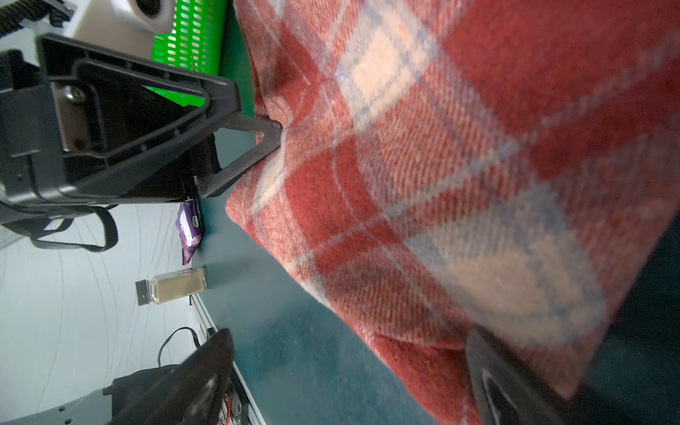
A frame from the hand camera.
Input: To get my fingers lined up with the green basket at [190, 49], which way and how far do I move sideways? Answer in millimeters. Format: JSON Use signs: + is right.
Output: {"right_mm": -195}
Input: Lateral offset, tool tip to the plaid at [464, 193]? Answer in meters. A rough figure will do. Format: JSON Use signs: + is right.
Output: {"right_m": 0.04}
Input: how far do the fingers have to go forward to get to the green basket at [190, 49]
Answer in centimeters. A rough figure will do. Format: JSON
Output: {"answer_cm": 29}
